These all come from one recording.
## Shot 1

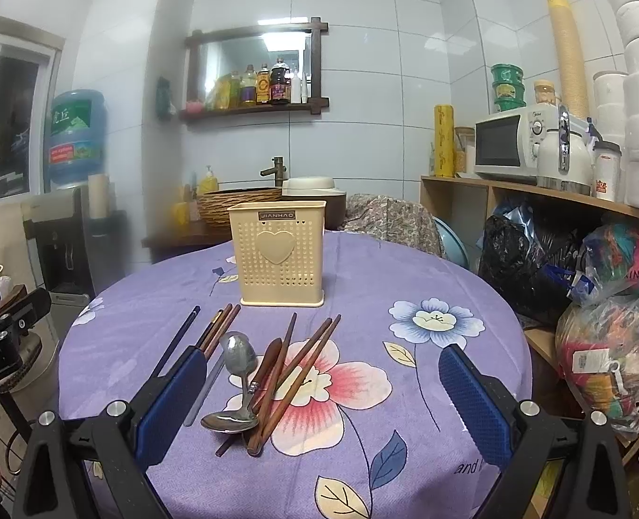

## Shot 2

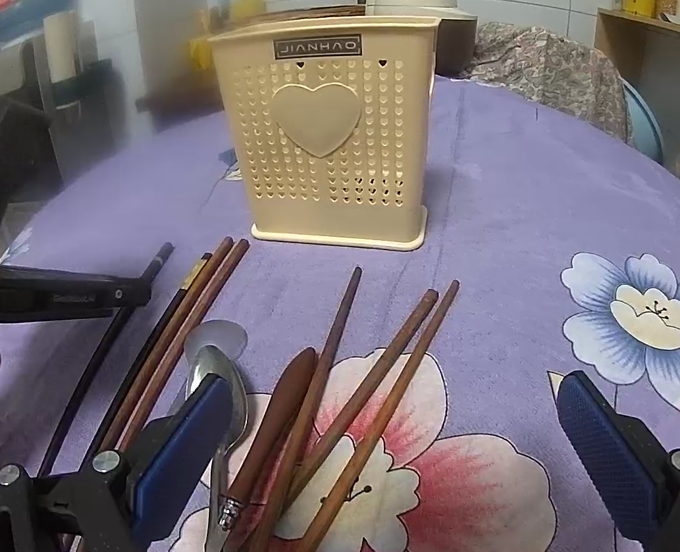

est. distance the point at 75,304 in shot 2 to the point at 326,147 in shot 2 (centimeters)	17.0
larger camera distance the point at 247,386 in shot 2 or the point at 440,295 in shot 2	point at 440,295 in shot 2
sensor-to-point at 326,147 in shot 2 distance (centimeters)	24.3
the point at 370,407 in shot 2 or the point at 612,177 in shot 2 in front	point at 370,407 in shot 2
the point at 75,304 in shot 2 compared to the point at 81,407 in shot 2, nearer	point at 75,304 in shot 2
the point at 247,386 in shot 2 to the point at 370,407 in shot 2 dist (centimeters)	6.5
